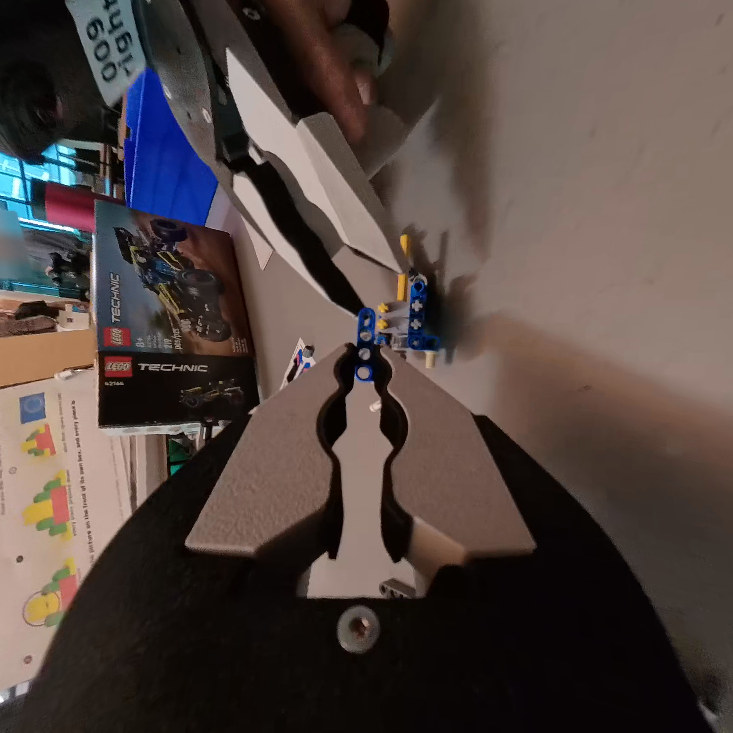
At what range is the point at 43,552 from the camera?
0.33m

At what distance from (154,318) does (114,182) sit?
4.52 metres

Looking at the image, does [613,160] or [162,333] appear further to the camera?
[162,333]

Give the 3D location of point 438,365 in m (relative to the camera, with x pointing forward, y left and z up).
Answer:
(0.188, -0.038, 0.000)

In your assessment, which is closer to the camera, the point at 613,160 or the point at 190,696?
the point at 190,696

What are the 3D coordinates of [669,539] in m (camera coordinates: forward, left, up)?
(0.110, -0.096, -0.055)

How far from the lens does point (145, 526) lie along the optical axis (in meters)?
0.07

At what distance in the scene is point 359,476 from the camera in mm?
237

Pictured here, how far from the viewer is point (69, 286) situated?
211.6 centimetres

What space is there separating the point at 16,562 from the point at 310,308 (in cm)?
36.9

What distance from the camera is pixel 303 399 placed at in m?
0.10

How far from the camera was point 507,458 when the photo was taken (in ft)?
0.27

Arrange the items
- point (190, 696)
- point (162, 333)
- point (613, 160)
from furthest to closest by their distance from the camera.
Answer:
point (162, 333)
point (613, 160)
point (190, 696)

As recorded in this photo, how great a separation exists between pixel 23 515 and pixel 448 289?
45.0 centimetres

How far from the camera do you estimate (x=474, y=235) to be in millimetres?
174

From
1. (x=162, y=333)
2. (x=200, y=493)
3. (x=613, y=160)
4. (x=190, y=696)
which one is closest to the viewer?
(x=190, y=696)

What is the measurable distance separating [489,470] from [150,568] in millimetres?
69

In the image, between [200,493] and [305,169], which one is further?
[305,169]

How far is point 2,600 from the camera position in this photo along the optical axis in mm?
309

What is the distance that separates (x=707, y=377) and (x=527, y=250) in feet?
0.25

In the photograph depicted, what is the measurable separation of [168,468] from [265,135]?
0.36 metres

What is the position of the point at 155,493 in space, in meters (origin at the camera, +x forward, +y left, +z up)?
(0.073, 0.044, -0.027)

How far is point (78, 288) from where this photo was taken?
2.16 m
